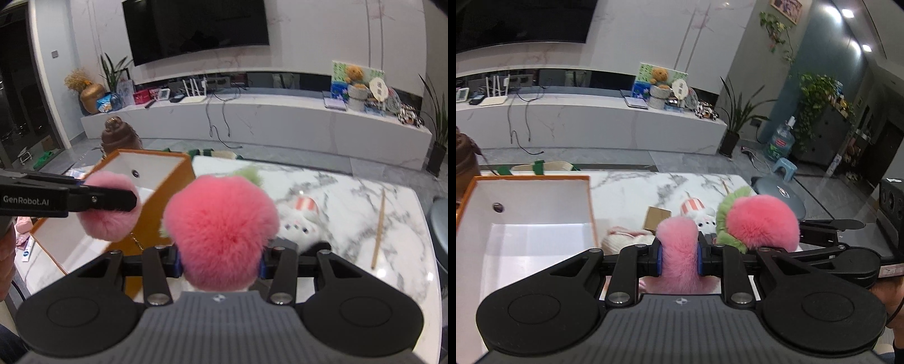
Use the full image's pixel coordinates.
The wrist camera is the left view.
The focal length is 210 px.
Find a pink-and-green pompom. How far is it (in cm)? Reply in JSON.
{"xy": [220, 223], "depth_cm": 9.7}
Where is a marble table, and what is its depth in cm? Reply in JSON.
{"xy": [350, 223], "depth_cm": 34.7}
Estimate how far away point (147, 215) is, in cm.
30.1
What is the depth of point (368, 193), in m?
0.399
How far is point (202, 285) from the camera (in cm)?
9.7
